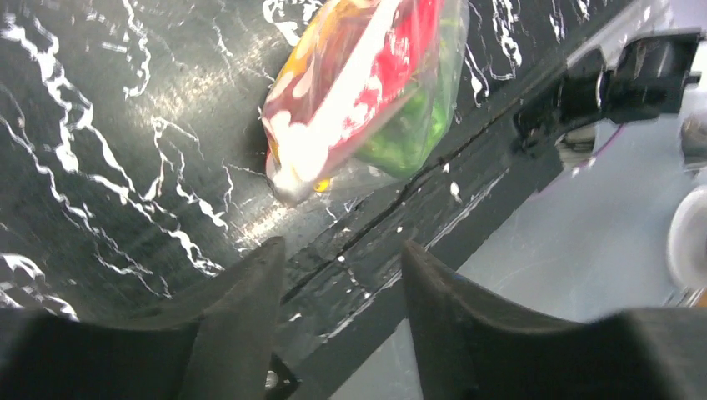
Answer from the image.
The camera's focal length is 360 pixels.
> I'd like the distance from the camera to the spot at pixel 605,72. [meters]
Approx. 0.437 m.
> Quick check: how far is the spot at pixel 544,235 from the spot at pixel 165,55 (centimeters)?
Approx. 51.9 cm.
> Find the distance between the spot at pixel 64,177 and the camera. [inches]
Approx. 11.1 in.
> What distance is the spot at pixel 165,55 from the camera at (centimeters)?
Approx. 30.4 cm.
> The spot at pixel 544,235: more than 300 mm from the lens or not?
Yep.
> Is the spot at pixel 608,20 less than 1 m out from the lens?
Yep.
